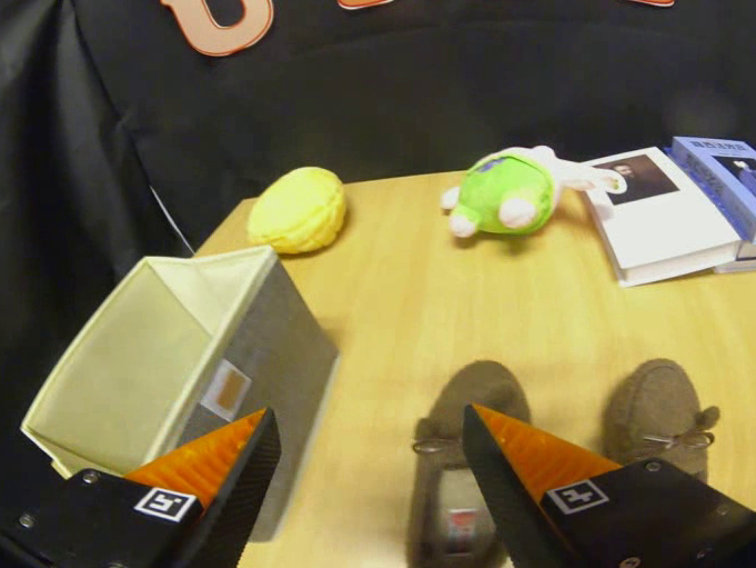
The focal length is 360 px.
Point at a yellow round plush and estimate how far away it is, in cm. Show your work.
Position in the image: (298, 208)
Opposite edges: (249, 211), (346, 211)
Size in pixels = 346 - 249 = 97 px
Physical size: about 15.0 cm
Depth = focal length * physical size / size in pixels = 360 * 15.0 / 97 = 55.7 cm
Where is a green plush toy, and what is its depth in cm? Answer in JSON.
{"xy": [510, 195], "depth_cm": 38.2}
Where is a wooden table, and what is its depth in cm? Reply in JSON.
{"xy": [515, 315], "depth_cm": 36.6}
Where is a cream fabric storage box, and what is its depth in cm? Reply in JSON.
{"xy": [171, 350], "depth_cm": 36.9}
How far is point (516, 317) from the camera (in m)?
0.363
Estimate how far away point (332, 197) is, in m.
0.540
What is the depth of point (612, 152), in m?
0.587
